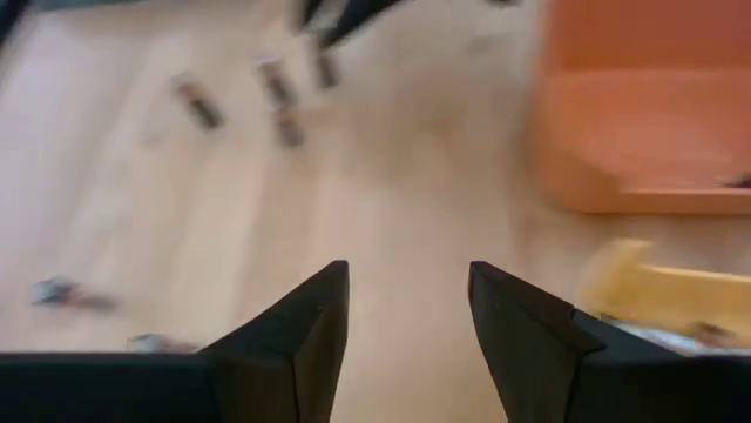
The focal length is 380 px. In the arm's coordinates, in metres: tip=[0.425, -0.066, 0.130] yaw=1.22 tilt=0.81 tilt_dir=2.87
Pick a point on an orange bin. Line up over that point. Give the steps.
Orange bin: at (642, 112)
Spot straight below the gripper: (412, 345)
Offset right in the image ≈ 0.177 m
Offset up in the image ≈ 0.163 m
Image right, in the arm's axes = (cos(yaw), sin(yaw)) = (cos(1.22), sin(1.22)) = (0.344, 0.939)
Image up, in the arm's axes = (-sin(yaw), cos(yaw)) = (-0.939, 0.344)
Move = offset right × image right + offset up × image up = 0.177 × (0.344, 0.939) + 0.163 × (-0.939, 0.344) = (-0.092, 0.222) m
New position = tip + move = (0.425, -0.066) + (-0.092, 0.222) = (0.333, 0.156) m
Distance to move = √((-0.092)² + 0.222²) = 0.240 m
Lined up already (within 0.02 m)? 0.240 ≥ 0.02, so no
